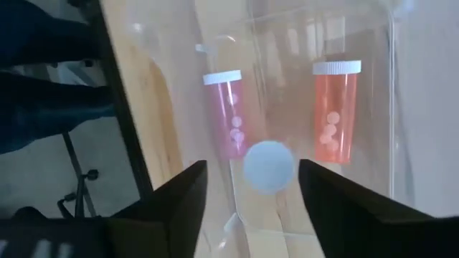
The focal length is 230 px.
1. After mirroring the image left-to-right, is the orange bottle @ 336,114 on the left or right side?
Left.
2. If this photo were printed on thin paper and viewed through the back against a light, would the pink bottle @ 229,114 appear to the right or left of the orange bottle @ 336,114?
Right.
